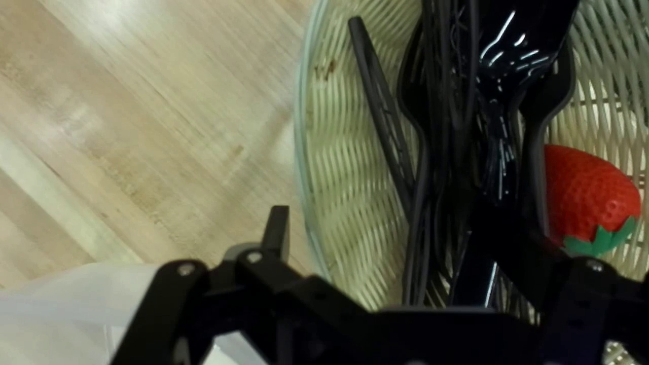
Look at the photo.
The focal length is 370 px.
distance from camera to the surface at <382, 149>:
200 mm.
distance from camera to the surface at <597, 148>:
189 mm.
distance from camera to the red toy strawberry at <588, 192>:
165 mm.
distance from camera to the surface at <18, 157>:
242 mm.
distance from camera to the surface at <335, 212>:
194 mm.
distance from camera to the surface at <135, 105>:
222 mm.
